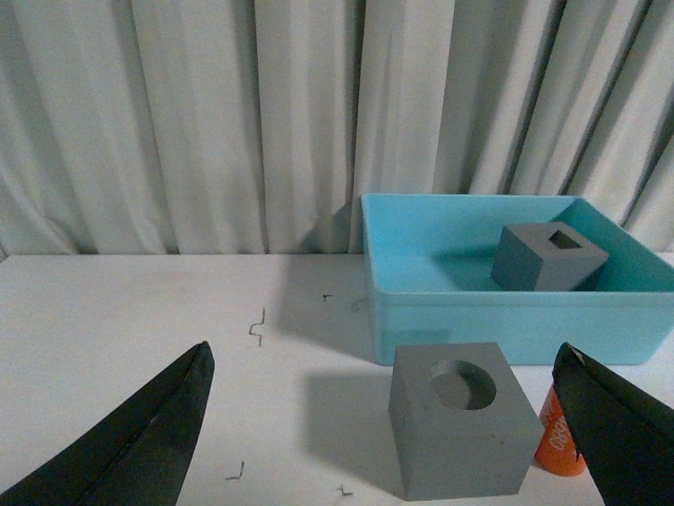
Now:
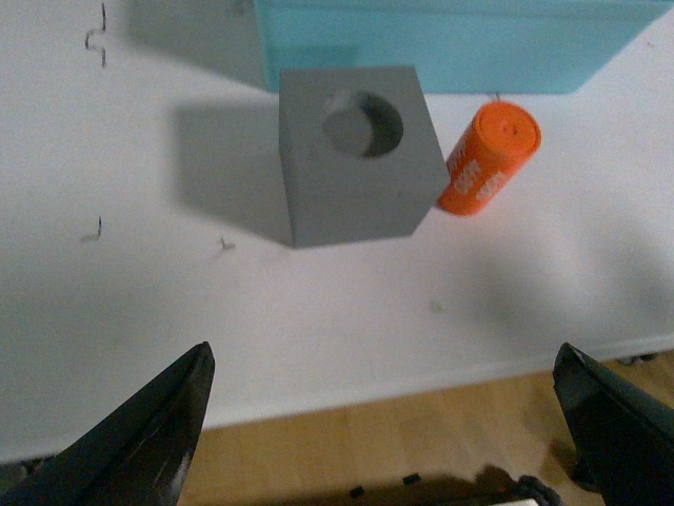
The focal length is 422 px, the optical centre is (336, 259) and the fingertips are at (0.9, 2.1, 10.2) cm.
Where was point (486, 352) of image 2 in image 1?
out of view
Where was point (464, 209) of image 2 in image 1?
[565, 467]
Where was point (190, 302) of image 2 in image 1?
out of view
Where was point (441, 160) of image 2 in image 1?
[534, 414]
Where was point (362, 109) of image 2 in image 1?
[459, 373]
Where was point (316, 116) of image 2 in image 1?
[425, 377]
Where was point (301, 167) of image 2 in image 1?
[416, 415]
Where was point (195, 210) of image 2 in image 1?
[319, 459]
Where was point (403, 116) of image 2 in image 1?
[494, 378]
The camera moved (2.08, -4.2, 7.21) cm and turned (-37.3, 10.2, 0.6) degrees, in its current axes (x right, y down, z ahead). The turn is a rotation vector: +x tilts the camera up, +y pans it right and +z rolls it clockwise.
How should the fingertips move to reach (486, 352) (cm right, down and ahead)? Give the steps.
In image 1: out of view, so can't triangulate
Depth by eye ≈ 29.0 cm
Right of the camera = (x - centre x) × depth / focal length = (486 - 336) × 29.0 / 422 = 10.3 cm
Down from the camera = (y - centre y) × depth / focal length = (352 - 259) × 29.0 / 422 = 6.4 cm
From the fingertips = (right, down, depth) - fingertips = (10.3, 6.4, 29.0) - (0.9, 2.1, 10.2) = (9.4, 4.3, 18.8) cm
Between the fingers? no
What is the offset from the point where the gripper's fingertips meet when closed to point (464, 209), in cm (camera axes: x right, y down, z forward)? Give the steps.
In image 1: (565, 467)
Lens distortion: small, but there's too little parallax to triangulate reliably
Depth by eye ≈ 31.8 cm
Right of the camera = (x - centre x) × depth / focal length = (464 - 336) × 31.8 / 422 = 9.6 cm
Down from the camera = (y - centre y) × depth / focal length = (209 - 259) × 31.8 / 422 = -3.8 cm
From the fingertips = (right, down, depth) - fingertips = (9.6, -3.8, 31.8) - (0.9, 2.1, 10.2) = (8.7, -5.9, 21.6) cm
Between the fingers? no
